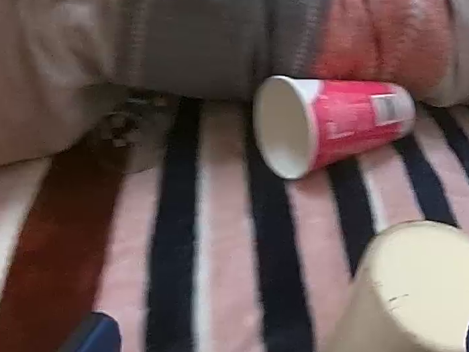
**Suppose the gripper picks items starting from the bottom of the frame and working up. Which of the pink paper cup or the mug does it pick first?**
the mug

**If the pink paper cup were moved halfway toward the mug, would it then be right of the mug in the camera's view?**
no

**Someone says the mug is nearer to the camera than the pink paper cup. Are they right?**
yes

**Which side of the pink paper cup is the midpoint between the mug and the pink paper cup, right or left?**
right

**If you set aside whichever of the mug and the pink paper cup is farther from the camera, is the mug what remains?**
yes

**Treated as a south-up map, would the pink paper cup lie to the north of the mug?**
no

